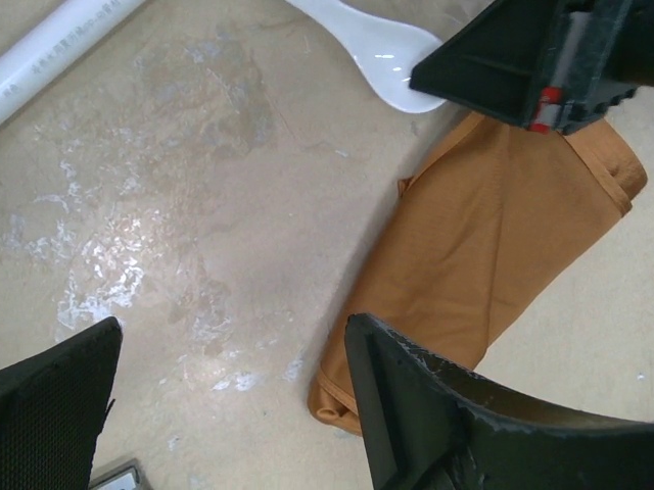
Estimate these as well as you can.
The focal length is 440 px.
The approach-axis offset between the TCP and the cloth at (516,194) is 6 inches.
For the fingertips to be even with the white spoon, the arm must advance 7 inches.
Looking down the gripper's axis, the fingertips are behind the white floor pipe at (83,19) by 7 inches.
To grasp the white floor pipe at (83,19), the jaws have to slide left.
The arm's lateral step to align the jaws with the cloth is 7 inches right.
